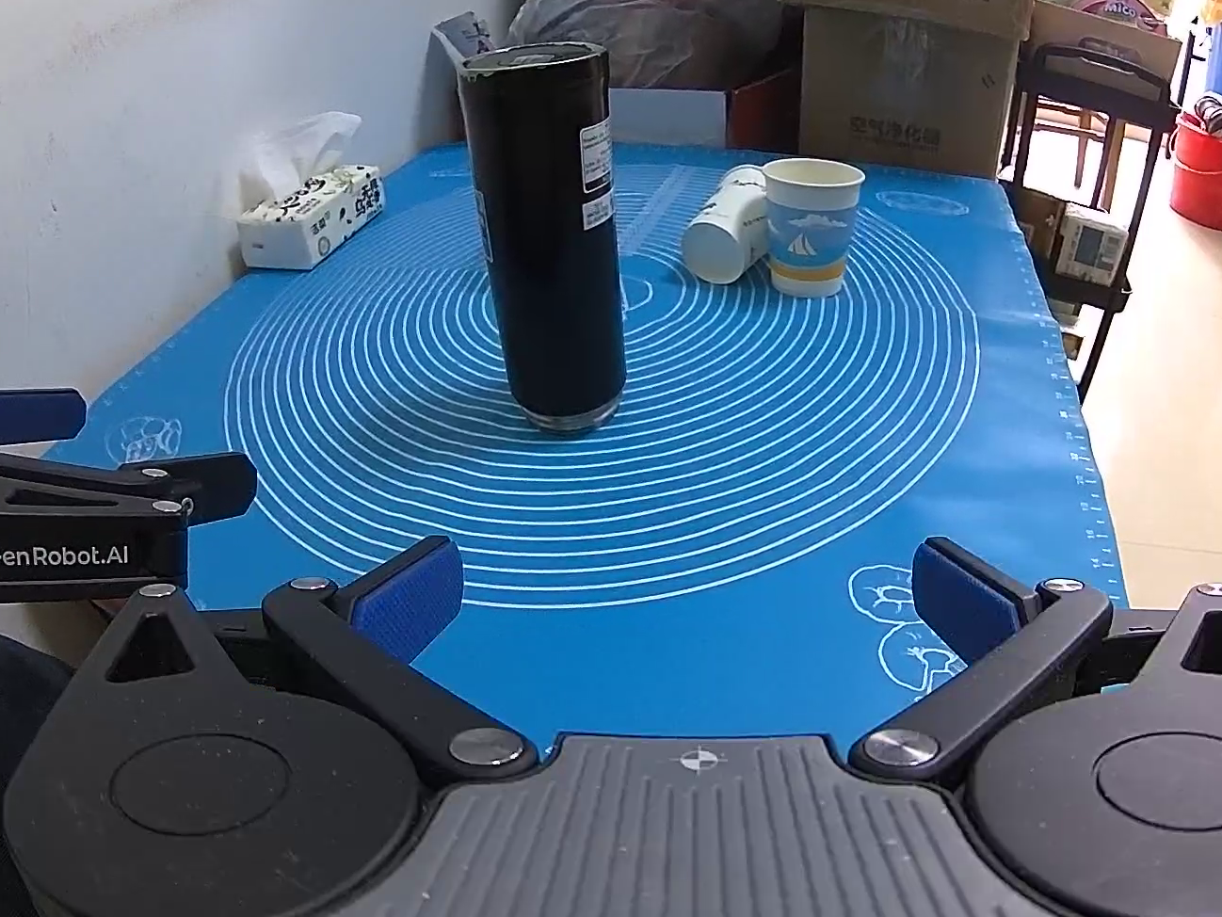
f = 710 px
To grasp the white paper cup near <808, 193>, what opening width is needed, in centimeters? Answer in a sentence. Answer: From the image, the width of the white paper cup near <808, 193> is estimated at 5.8cm.
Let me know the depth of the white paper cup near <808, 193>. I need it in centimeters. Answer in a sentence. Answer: From the lens, the white paper cup near <808, 193> is about 45.1cm away.
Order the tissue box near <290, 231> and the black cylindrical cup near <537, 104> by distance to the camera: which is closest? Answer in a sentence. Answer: Comparing the tissue box near <290, 231> with the black cylindrical cup near <537, 104>, the nearer to the camera is the black cylindrical cup.
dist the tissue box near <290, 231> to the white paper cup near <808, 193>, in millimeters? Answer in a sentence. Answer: The direct distance between the tissue box near <290, 231> and the white paper cup near <808, 193> works out to 437mm.
